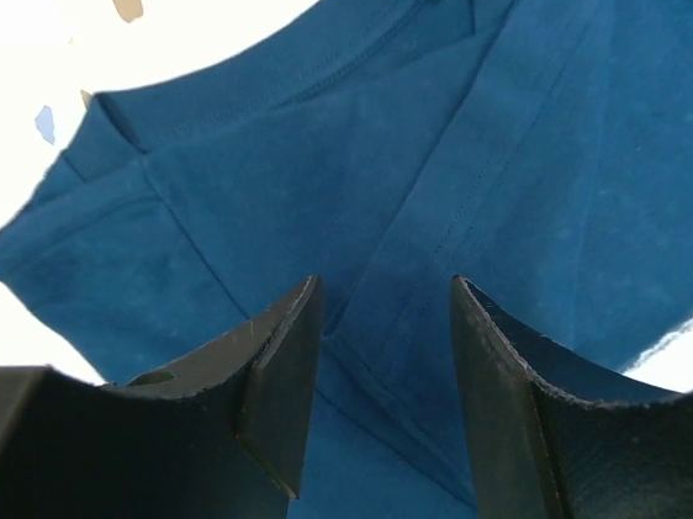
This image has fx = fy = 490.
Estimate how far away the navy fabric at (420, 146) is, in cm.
17.7
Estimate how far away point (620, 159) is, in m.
0.17
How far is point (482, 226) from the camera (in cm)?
17.3
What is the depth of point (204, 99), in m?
0.17
